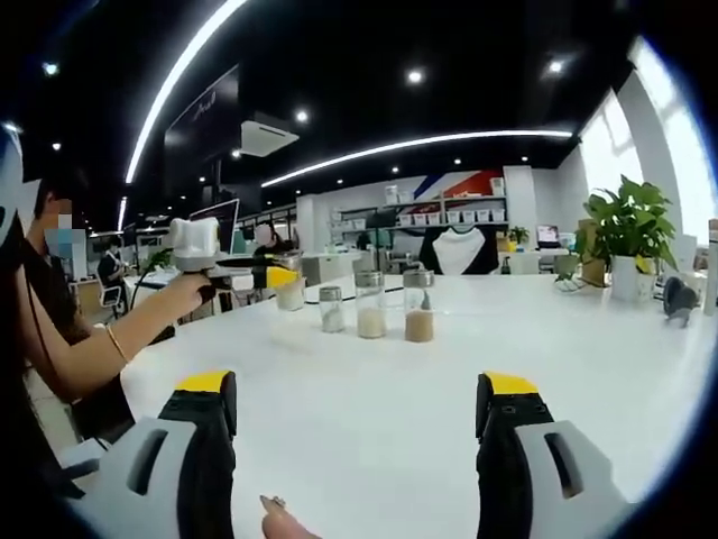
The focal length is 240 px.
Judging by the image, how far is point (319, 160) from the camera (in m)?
4.562

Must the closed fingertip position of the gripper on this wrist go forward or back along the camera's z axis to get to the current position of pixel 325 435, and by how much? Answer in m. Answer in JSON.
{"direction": "forward", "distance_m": 0.058}

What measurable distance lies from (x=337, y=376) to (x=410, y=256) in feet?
14.133

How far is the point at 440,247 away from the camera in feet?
4.166

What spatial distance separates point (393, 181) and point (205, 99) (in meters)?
5.323

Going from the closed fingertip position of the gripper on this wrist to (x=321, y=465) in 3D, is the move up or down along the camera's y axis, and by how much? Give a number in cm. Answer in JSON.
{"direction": "down", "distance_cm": 10.8}

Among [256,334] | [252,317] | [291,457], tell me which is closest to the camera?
[291,457]

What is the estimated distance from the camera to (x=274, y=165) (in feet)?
15.041

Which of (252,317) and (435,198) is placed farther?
(435,198)

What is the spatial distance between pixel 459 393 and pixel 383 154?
5.228m

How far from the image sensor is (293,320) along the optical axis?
561 mm

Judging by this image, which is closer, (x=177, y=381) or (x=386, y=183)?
(x=177, y=381)

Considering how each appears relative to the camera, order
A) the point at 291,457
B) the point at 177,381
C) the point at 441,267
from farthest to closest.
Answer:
the point at 441,267
the point at 177,381
the point at 291,457

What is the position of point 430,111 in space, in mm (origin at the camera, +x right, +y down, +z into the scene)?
(1120, -2379, 2873)

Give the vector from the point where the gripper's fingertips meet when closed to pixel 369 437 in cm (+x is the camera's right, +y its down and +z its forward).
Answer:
(0.1, 10.2, 5.3)

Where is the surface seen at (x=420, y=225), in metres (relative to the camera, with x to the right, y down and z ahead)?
(1.439, -0.993, 5.125)

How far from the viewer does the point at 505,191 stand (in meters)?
4.066

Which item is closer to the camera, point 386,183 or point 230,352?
point 230,352

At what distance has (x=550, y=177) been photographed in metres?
3.551

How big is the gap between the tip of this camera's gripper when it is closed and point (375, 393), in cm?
15.9

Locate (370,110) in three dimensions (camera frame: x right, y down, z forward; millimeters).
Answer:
(217, -2336, 2919)

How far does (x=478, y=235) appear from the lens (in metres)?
1.108

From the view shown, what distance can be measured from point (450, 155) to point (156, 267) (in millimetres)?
5697

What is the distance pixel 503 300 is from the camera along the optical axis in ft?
1.915

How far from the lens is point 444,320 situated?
486 millimetres

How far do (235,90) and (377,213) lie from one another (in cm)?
365.1

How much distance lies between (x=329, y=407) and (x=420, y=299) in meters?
0.229
